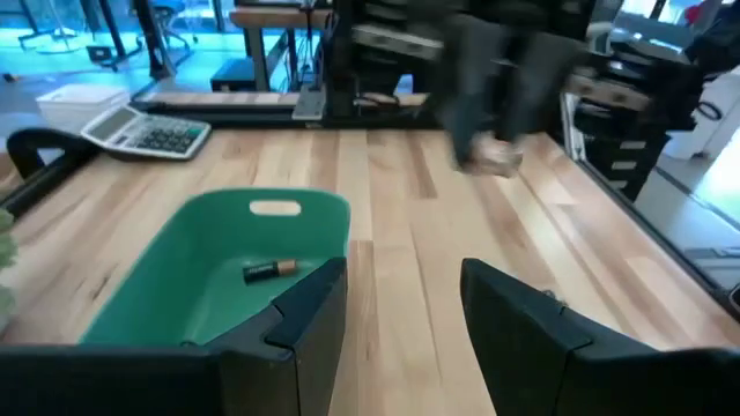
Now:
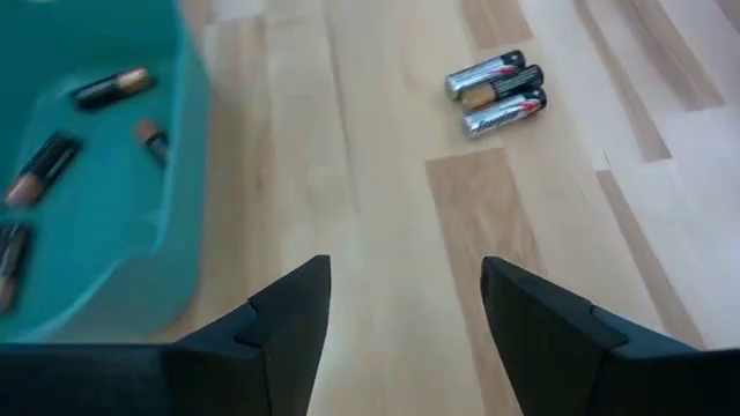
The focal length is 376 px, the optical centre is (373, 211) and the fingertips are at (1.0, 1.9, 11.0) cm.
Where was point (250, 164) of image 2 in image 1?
[361, 338]
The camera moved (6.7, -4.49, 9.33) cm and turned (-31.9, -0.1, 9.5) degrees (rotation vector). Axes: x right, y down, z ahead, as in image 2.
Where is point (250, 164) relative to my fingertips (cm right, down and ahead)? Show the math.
Same point in image 1: (361, 338)
Lens distortion: small
With the camera's turn undone = (361, 338) rotated by (31.9, 0.1, -9.5) degrees = (365, 124)
Disparity in x = 365 - 250 = 115 px
Pixels from centre = 365 - 373 = -8 px
Depth = (focal length · move right - pixels from centre · move ahead) / disparity = (376 · 6.7 - (-8) · 9.33) / 115 = (2519.2 - (-74.64)) / 115 = 2593.84 / 115 = 22.6 cm
Right of the camera = (x - centre x) · depth / focal length = (250 - 373) · 22.6 / 376 = -7.4 cm
Down from the camera = (y - centre y) · depth / focal length = (164 - 211) · 22.6 / 376 = -2.8 cm
From the fingertips = (right, down, depth) - fingertips = (-7.4, -2.8, 22.6) - (1.0, 1.9, 11.0) = (-8.4, -4.7, 11.6) cm
Between the fingers? no
